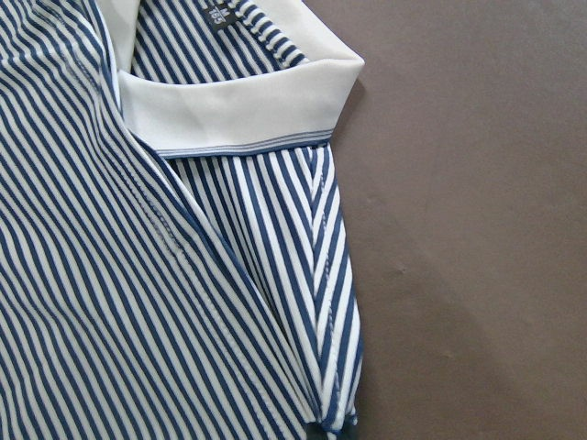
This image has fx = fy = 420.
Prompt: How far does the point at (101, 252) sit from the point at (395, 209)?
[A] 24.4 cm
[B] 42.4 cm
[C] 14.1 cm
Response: C

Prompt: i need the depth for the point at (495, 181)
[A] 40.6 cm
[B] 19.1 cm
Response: B

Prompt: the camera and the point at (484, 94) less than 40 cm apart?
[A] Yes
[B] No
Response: A

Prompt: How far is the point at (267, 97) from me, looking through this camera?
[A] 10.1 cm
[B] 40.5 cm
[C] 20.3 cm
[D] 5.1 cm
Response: C

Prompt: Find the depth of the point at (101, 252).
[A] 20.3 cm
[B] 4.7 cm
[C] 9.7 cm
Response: A

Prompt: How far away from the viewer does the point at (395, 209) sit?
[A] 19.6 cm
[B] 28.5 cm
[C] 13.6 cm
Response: A

